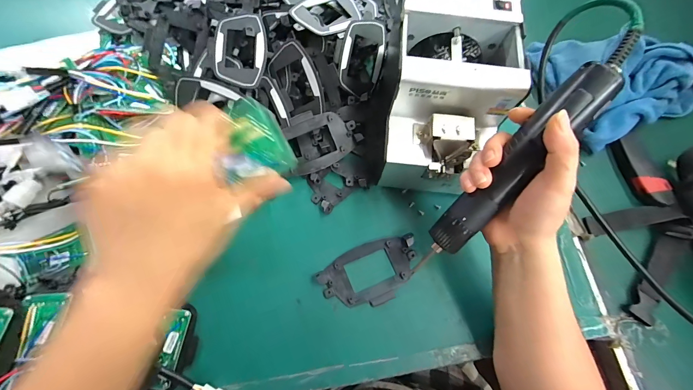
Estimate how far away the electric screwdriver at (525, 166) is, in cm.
27.1
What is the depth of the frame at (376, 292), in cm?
36.3
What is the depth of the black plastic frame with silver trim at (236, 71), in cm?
38.9
